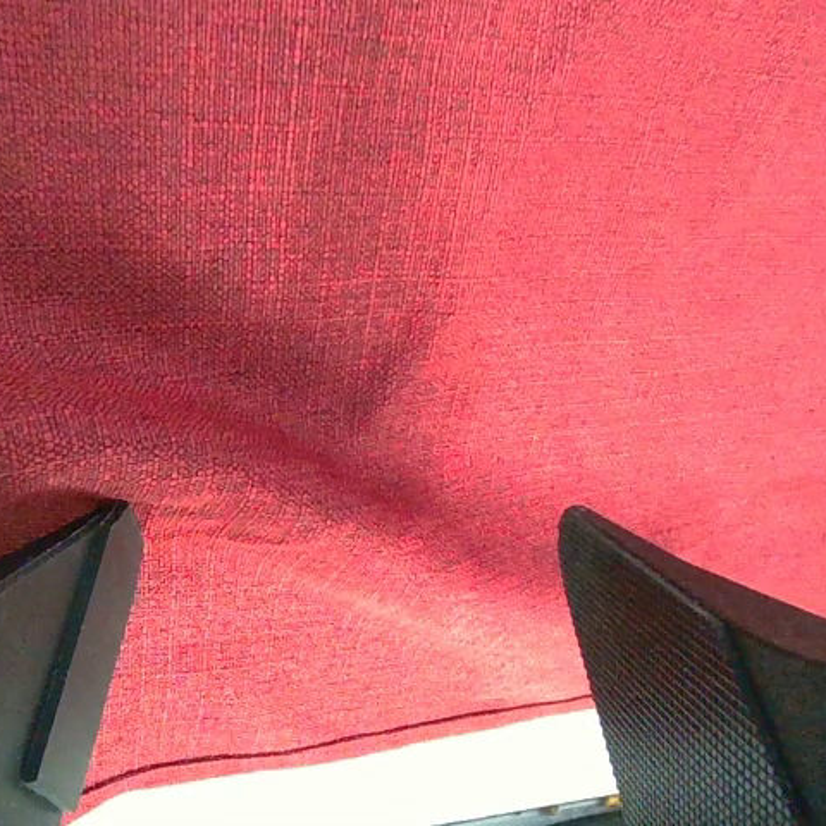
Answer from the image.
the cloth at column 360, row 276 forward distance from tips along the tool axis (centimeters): 3
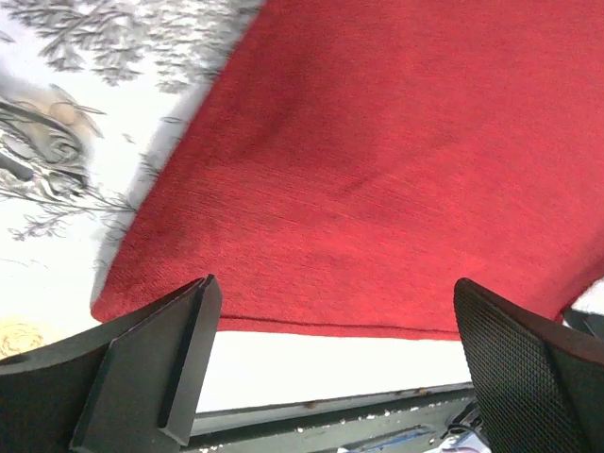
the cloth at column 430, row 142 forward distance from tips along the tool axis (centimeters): 7
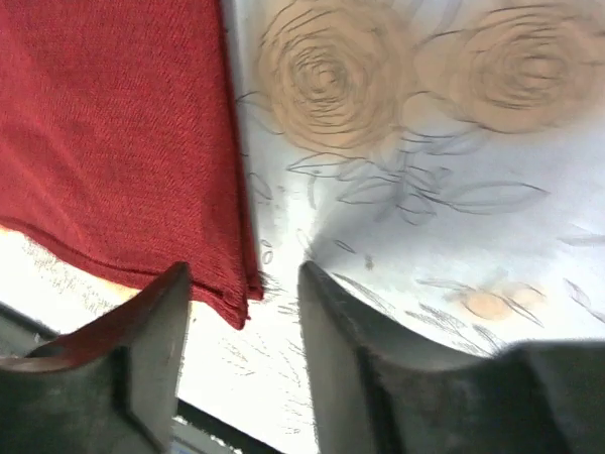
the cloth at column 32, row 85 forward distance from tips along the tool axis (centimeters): 6
